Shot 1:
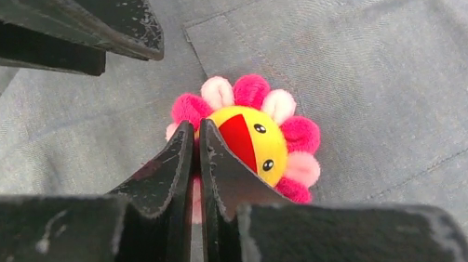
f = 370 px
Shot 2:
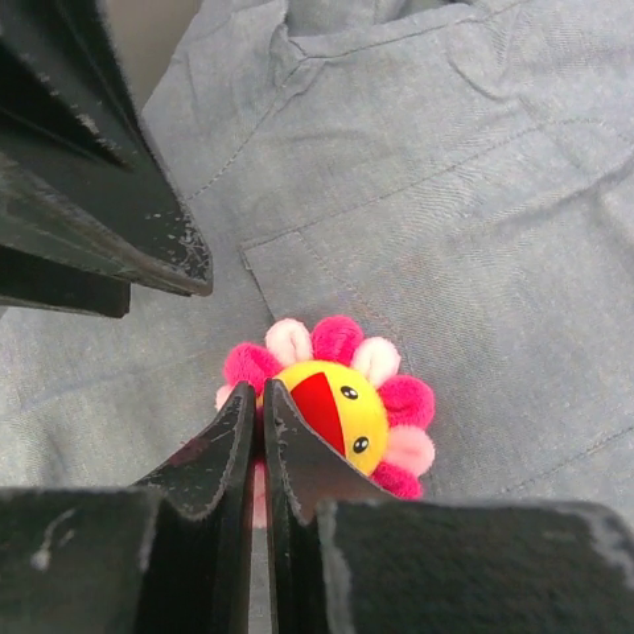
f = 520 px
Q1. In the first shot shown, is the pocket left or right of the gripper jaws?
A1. Right

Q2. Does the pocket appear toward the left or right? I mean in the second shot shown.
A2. Right

